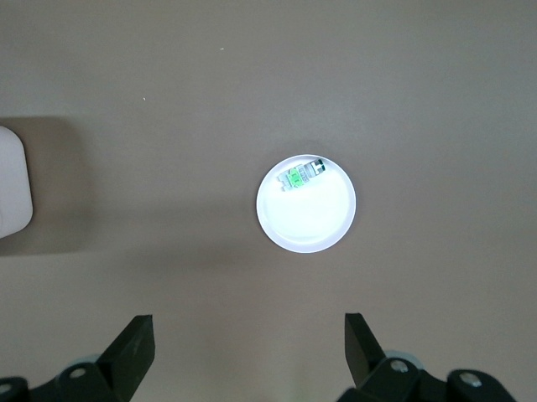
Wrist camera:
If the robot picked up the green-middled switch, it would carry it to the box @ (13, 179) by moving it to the left in the frame.
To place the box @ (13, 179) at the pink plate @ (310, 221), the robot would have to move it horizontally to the right in the image.
